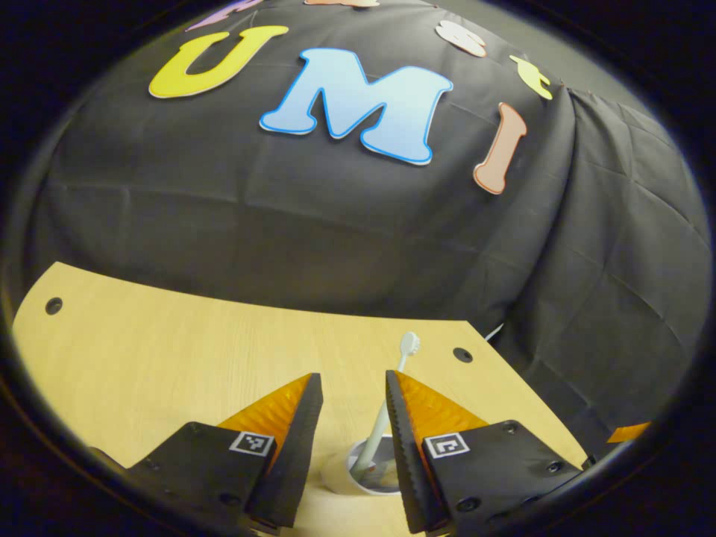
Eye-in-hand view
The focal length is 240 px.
<question>The spot at x=456, y=415 — depth? Tell me briefly.</question>
<answer>8.3 centimetres from the camera.</answer>
<question>What's the distance to the spot at x=275, y=236 from the camera position? Tell me briefly.</question>
<answer>51.5 centimetres or so.</answer>
<question>Quick one: depth of the spot at x=431, y=340? Tell me briefly.</question>
<answer>Estimated at 51.1 centimetres.</answer>
<question>Could you work out the distance between the spot at x=162, y=298 and the spot at x=456, y=415? Tell me briefly.</question>
<answer>About 49.4 centimetres apart.</answer>
<question>16 centimetres — is the spot at x=443, y=406 closer than that to the camera? Return a boolean.</question>
<answer>True</answer>
<question>How much deeper does the spot at x=327, y=270 sit in the image than the spot at x=162, y=298? Tell me briefly.</question>
<answer>Roughly 23.4 centimetres farther from the camera.</answer>
<question>How far away does the spot at x=299, y=213 sit from the point where this was shot? Tell me briefly.</question>
<answer>51.1 centimetres or so.</answer>
